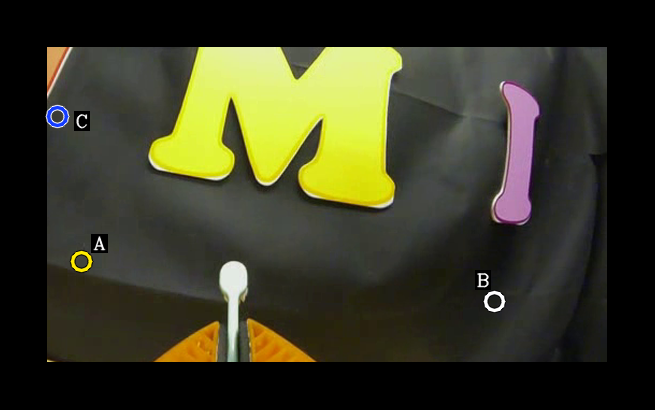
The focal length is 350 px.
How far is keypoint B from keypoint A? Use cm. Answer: 65.3 cm
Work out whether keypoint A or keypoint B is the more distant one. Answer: keypoint B
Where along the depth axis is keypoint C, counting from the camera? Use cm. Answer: 31.7 cm
